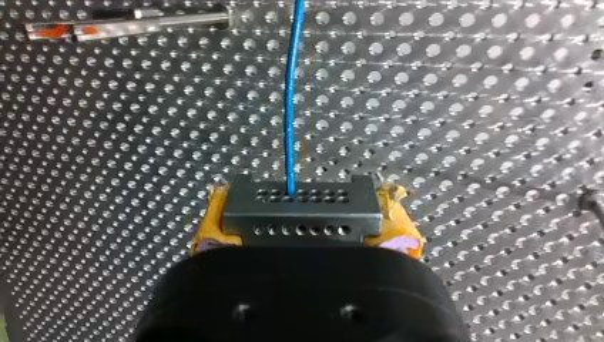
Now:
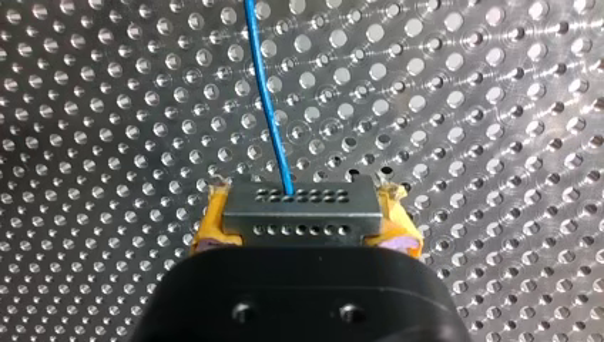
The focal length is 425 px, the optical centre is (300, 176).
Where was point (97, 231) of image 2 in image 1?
[103, 236]
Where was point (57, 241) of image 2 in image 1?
[78, 236]
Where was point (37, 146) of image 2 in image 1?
[73, 178]
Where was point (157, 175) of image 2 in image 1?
[144, 212]
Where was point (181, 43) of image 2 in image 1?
[166, 142]
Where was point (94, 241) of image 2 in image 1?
[101, 241]
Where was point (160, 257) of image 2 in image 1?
[140, 261]
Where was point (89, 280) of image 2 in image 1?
[94, 264]
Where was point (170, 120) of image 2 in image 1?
[155, 183]
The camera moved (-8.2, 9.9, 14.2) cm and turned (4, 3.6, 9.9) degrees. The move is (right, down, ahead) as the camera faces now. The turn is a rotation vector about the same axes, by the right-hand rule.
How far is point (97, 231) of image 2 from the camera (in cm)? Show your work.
Match in image 1: (103, 236)
Lens distortion: small
Corrected for the turn = (103, 236) rotated by (-4, -3.6, -9.9) degrees = (83, 306)
Disparity in y = 306 - 231 = 75 px
Pixels from centre = 306 - 176 = 130 px
Depth = (focal length * move down - pixels from centre * move ahead) / disparity = (425 * 9.9 - 130 * 14.2) / 75 = (4207.5 - 1846) / 75 = 2361.5 / 75 = 31.5 cm
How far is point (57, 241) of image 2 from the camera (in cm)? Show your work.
Match in image 1: (78, 236)
Lens distortion: small
Corrected for the turn = (78, 236) rotated by (-4, -3.6, -9.9) degrees = (56, 311)
Disparity in y = 311 - 241 = 70 px
Pixels from centre = 311 - 176 = 135 px
Depth = (focal length * move down - pixels from centre * move ahead) / disparity = (425 * 9.9 - 135 * 14.2) / 70 = (4207.5 - 1917) / 70 = 2290.5 / 70 = 32.7 cm
